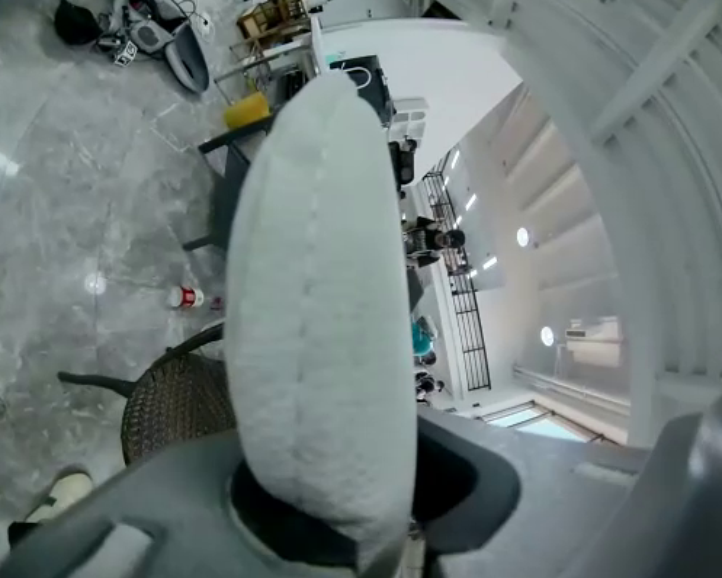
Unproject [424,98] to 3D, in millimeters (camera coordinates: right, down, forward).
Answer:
(980, -3088, 2795)

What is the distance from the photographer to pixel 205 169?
3.548 ft

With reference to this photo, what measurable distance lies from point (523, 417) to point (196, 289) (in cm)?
644.8

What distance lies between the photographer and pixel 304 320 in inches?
2.49

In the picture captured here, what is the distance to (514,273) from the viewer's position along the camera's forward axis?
5685mm

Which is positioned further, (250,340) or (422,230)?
(422,230)

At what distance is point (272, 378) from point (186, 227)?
4.146 ft

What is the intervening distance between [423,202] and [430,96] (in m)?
4.289

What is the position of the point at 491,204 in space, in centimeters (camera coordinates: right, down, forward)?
(403.1, -268.5, 593.0)

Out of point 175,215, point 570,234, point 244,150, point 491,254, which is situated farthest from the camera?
point 491,254

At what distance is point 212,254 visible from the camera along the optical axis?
1.117m

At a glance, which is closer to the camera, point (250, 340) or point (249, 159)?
point (250, 340)

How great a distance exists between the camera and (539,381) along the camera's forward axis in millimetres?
4449

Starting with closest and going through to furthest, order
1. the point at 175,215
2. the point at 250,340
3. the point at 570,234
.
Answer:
the point at 250,340
the point at 175,215
the point at 570,234

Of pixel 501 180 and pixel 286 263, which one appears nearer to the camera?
pixel 286 263

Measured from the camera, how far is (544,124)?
3955 mm

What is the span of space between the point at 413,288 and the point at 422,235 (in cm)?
97.1

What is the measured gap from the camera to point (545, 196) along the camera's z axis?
464.0 centimetres

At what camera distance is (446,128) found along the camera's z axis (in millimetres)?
3527

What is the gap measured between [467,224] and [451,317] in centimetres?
303.9

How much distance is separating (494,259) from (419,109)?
478.4 centimetres

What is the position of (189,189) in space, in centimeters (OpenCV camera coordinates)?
(-91.6, -53.2, 95.7)

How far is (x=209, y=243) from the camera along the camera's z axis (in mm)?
916
